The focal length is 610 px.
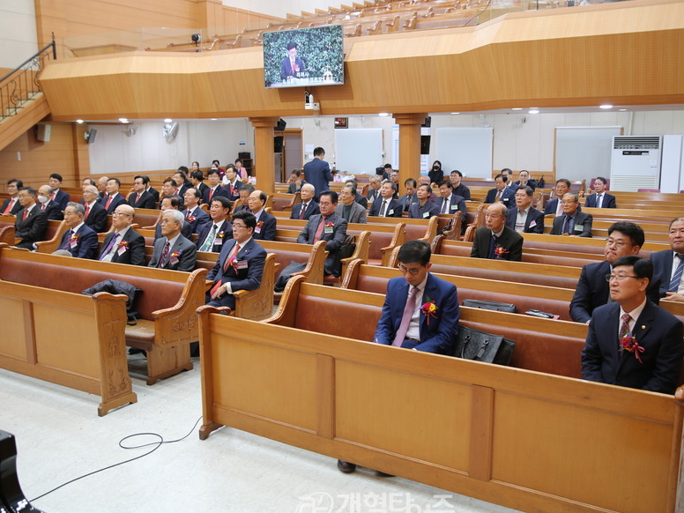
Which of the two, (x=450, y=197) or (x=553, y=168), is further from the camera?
(x=553, y=168)

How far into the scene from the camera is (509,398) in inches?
115

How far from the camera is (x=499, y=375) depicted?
293 cm

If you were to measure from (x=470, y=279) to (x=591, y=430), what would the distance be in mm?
2016

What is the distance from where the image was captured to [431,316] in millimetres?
3501

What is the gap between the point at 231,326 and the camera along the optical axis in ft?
12.4

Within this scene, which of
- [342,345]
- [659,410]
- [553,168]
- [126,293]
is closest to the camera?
[659,410]

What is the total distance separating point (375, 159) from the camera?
57.7 ft

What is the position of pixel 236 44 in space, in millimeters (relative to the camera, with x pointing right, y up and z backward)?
(-2004, 4043, -11797)

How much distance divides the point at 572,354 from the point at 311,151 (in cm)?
1547

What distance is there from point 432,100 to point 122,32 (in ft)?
22.9

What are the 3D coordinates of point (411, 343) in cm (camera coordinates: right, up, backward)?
(40, -51, -357)

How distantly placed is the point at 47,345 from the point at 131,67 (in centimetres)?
907

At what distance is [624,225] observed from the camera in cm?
397

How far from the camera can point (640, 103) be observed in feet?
26.3

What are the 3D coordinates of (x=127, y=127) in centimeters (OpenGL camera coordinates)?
(-539, 325, -1562)

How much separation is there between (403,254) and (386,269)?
60.1 inches

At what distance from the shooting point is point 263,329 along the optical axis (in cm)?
363

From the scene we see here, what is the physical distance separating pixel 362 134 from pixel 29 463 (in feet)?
48.7

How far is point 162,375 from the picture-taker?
4.96m

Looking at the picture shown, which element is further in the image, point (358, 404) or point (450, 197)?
point (450, 197)

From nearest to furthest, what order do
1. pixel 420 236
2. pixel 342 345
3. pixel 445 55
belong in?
1. pixel 342 345
2. pixel 420 236
3. pixel 445 55

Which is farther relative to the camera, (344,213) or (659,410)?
(344,213)
